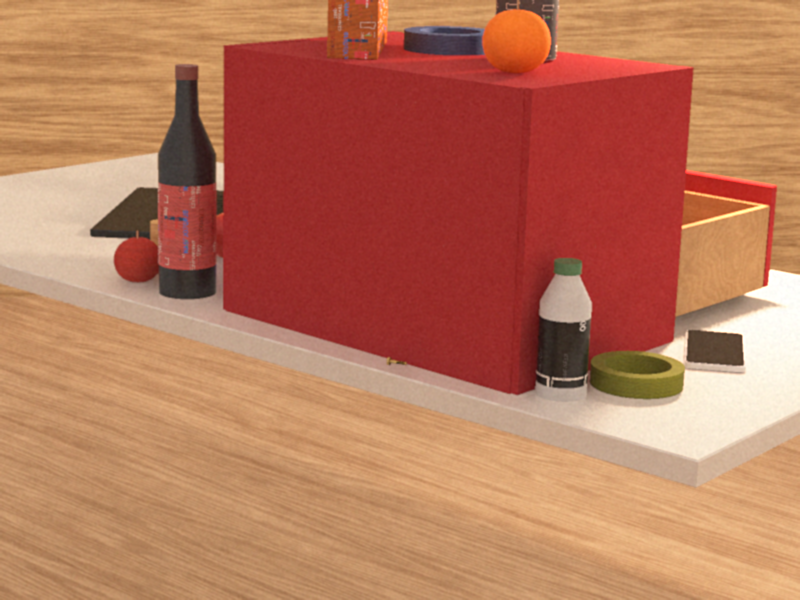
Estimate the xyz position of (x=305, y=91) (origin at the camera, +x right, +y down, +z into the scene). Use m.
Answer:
(-0.111, -0.246, 1.957)

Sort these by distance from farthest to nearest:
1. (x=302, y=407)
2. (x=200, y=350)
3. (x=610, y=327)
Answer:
(x=200, y=350), (x=302, y=407), (x=610, y=327)

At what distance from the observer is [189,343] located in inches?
165.85

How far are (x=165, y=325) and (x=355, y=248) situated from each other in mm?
319

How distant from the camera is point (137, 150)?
4551mm

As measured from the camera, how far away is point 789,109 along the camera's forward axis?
15.874ft

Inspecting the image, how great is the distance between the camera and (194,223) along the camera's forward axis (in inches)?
84.61

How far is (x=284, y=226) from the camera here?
6.633ft

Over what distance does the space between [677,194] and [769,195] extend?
27.9cm

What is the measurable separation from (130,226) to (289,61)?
65.1 centimetres

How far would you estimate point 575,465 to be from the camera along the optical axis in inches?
135.41

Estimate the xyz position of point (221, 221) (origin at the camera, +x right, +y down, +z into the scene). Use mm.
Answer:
(-254, -112, 2362)

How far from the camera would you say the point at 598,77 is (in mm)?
1841

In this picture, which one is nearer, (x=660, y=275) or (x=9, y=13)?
(x=660, y=275)

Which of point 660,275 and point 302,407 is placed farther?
point 302,407

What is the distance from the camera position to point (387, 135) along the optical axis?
188.1 cm

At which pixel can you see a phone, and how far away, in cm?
(715, 351), 198.0 cm

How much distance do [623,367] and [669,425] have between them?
177 millimetres
